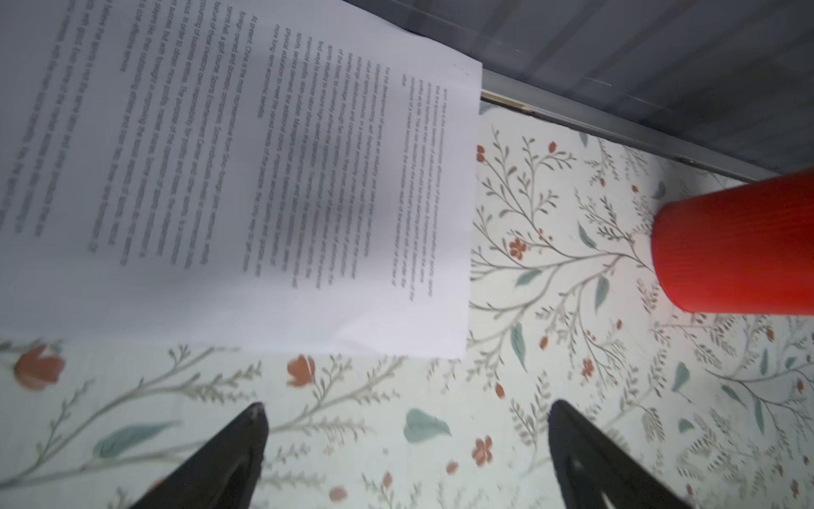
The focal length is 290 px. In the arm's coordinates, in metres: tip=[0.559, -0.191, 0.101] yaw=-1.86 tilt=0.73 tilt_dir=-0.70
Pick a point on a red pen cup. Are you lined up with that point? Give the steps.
Red pen cup: at (740, 251)
Spot straight below the gripper: (359, 374)
Error right in the picture ~ 0.276 m
Error up in the picture ~ 0.074 m
Picture right, in the arm's axes = (cos(yaw), sin(yaw)) = (cos(-1.86), sin(-1.86)) = (-0.285, -0.958)
Picture up, in the arm's axes = (-sin(yaw), cos(yaw)) = (0.958, -0.285)
Move = error right * picture right + error up * picture up = 0.276 * (-0.285, -0.958) + 0.074 * (0.958, -0.285) = (-0.008, -0.285) m
New position = tip + move = (0.559, -0.191) + (-0.008, -0.285) = (0.551, -0.476) m
Distance to move = sqrt((-0.008)**2 + (-0.285)**2) = 0.285 m
Lined up (within 0.02 m)? 0.285 >= 0.02, so no
